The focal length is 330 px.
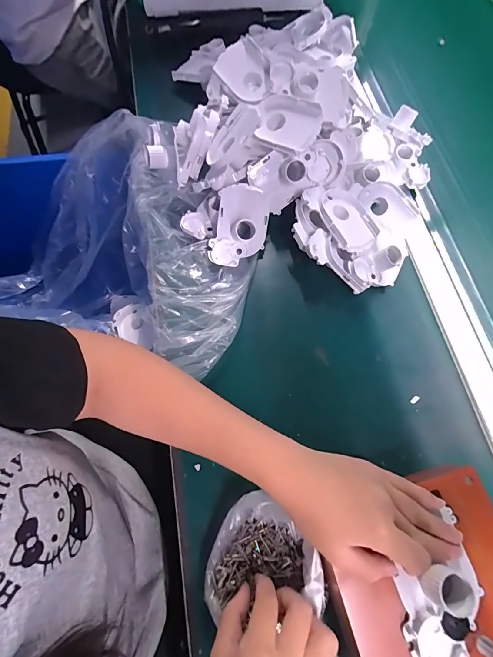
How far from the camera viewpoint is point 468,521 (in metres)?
0.275

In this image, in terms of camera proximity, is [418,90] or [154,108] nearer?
[154,108]

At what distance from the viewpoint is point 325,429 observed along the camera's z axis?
1.167ft

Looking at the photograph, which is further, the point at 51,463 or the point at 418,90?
the point at 418,90

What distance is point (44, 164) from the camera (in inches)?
25.89

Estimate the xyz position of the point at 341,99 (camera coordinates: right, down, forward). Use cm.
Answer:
(12.0, -28.7, 41.0)

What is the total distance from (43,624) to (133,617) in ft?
0.615

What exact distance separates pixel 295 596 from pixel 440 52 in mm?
1740

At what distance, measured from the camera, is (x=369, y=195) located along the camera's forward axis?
0.439m

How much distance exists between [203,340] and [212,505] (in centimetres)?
17.4

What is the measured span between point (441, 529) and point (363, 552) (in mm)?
72

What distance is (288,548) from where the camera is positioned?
29.8 centimetres

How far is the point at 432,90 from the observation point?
134.1cm

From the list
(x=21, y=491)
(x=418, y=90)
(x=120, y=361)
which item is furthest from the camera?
(x=418, y=90)

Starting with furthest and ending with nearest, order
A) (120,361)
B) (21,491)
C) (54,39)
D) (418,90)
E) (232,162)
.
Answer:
(418,90)
(54,39)
(232,162)
(120,361)
(21,491)

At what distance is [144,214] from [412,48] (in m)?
1.448

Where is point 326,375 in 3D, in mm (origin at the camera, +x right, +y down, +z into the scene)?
(93, 55, 381)

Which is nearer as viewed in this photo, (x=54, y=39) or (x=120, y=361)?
(x=120, y=361)

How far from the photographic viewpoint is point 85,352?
0.282 m

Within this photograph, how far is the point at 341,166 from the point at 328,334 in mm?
214

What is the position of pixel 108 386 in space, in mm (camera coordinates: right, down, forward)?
(-122, 51, 288)

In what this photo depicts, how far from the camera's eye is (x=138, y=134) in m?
0.480

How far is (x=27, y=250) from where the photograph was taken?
36.13 inches
